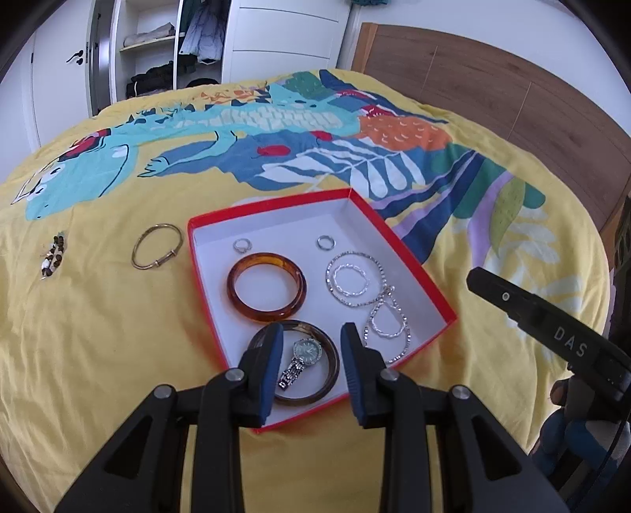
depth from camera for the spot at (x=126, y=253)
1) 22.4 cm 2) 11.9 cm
1)

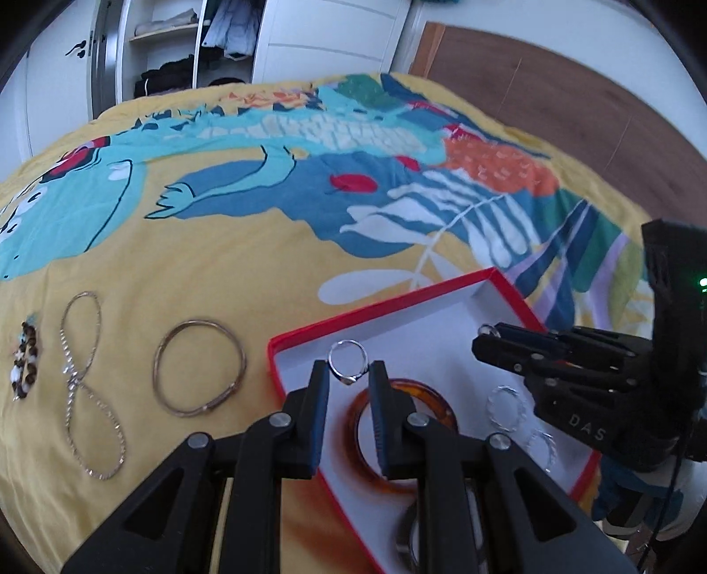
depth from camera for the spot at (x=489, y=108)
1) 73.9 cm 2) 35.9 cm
1)

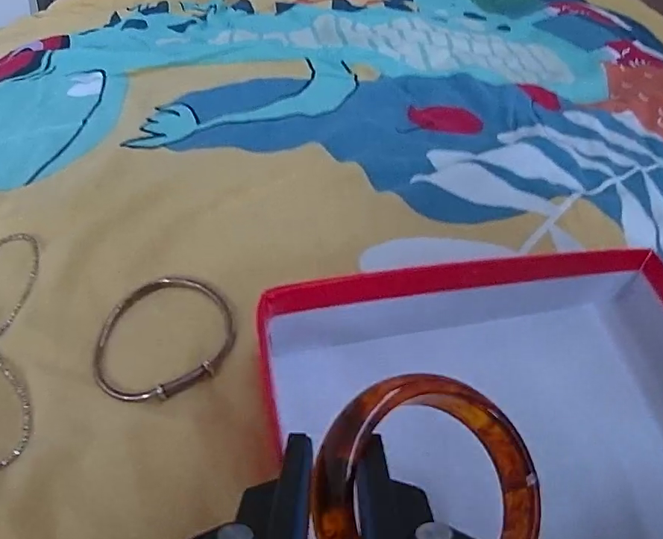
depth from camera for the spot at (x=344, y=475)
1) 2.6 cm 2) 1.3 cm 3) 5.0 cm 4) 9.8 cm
4)

